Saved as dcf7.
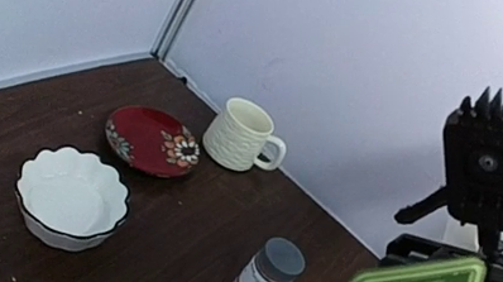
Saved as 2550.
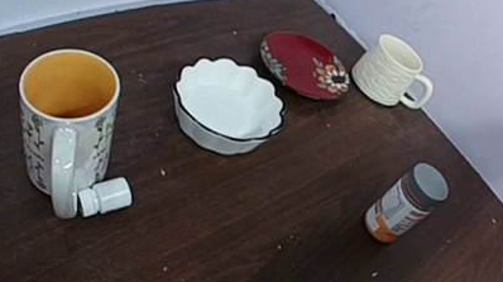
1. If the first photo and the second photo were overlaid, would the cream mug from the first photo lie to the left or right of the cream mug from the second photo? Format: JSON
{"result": "left"}
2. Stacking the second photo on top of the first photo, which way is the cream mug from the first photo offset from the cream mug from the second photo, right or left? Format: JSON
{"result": "left"}
